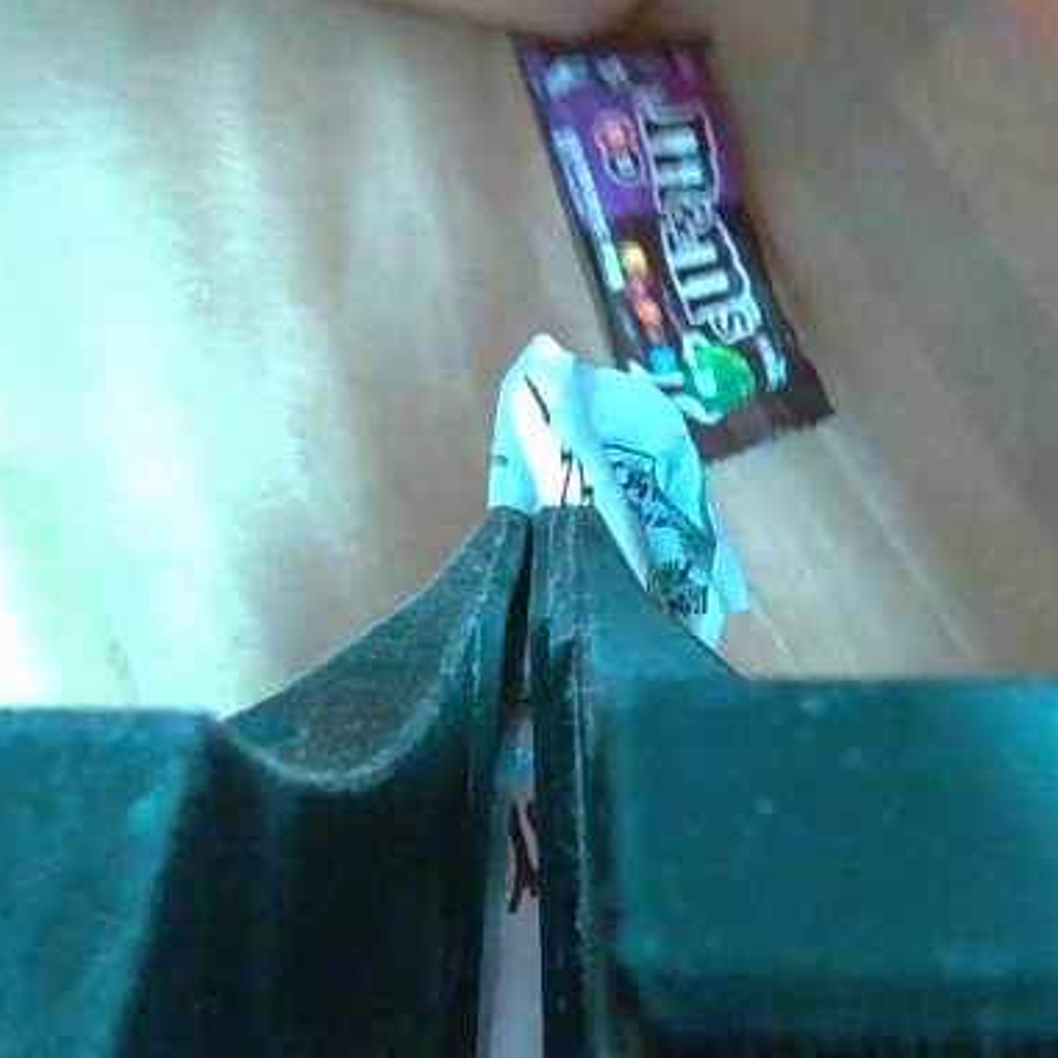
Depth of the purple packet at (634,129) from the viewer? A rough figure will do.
32 cm
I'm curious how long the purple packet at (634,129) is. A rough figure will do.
13 cm
